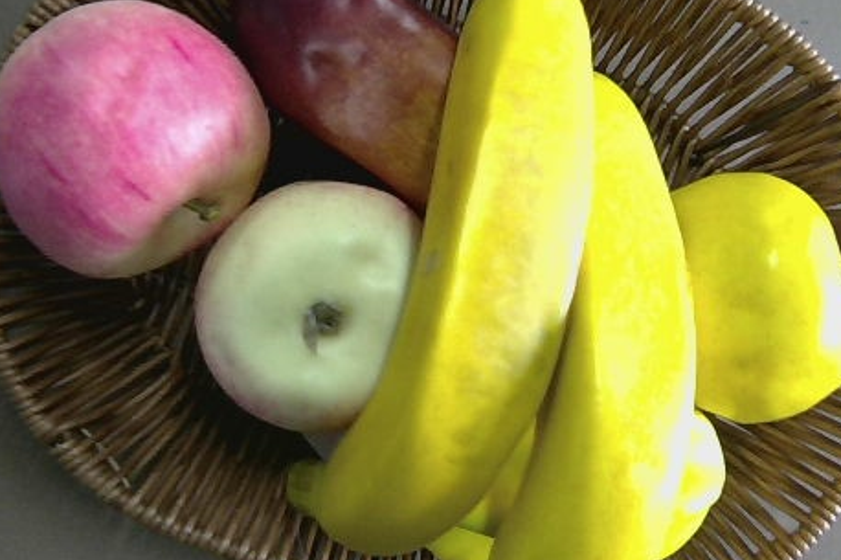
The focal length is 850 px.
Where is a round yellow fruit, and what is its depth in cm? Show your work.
Location: (770, 272)
Edge pixels: (755, 173), (783, 417)
Apparent size = √((783 - 755)² + (417 - 173)²) = 246 px
Real size ≈ 7.3 cm
Depth = focal length · real size / apparent size = 850 · 7.3 / 246 = 25.2 cm
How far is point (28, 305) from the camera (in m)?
0.290
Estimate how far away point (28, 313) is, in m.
0.287
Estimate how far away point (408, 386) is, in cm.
21.7
